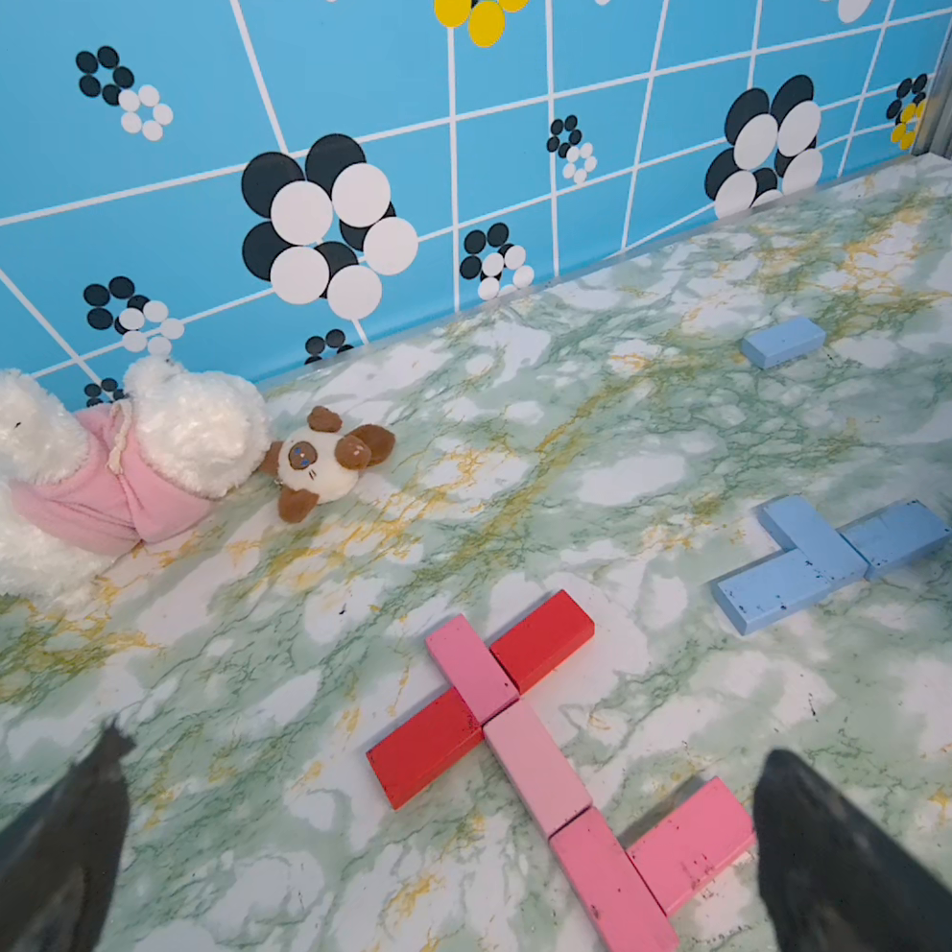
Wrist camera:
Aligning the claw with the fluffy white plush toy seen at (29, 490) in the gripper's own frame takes 24.8 centimeters left and 13.0 centimeters down.
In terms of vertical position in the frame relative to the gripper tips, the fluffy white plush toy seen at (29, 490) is further up.
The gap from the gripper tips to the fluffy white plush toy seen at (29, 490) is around 39.4 centimeters.
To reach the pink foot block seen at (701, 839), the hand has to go right.
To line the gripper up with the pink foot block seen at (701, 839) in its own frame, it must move 22.5 centimeters down.
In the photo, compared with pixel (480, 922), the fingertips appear higher.
